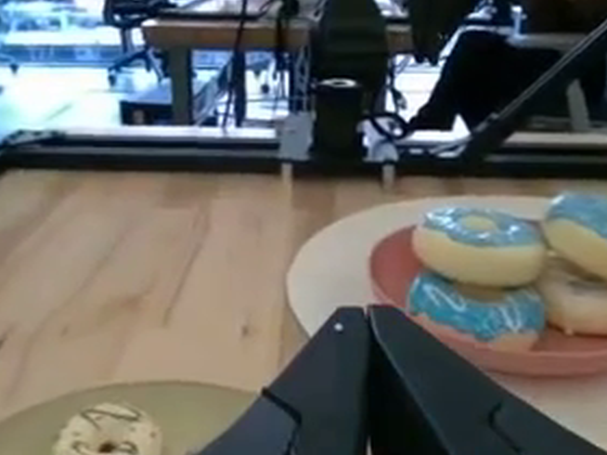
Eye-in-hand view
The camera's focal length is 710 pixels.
The vertical direction in the picture that takes the blue-iced donut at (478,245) to the pink plate at (569,354) is down.
To reach the horizontal middle of the picture, the blue-iced donut must slide left.
